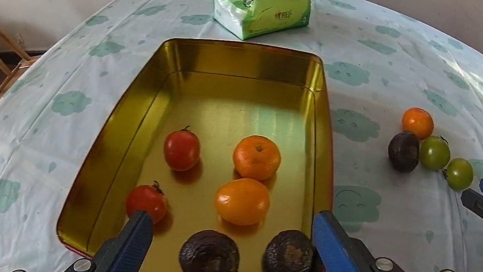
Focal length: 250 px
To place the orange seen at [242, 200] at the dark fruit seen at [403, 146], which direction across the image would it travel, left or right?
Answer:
Right.
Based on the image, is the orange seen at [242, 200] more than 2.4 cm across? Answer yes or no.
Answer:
Yes.
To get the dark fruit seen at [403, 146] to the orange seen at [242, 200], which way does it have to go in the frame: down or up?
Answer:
Down.
